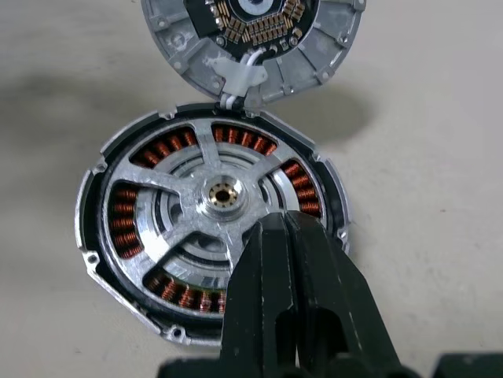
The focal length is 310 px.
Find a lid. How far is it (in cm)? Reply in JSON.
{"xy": [261, 51], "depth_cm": 13.2}
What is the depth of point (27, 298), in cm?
10.9
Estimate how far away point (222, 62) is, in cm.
12.7
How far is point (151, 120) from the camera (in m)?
0.116
